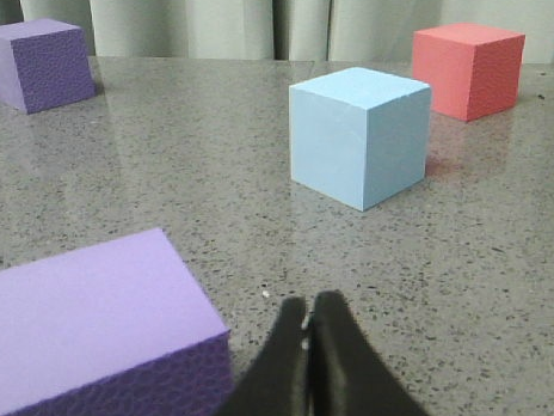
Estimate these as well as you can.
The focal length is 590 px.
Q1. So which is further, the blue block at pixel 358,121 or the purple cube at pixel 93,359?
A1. blue block

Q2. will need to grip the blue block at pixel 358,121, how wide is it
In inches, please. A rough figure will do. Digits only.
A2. 3

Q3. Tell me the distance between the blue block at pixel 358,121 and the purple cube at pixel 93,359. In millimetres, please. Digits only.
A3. 201

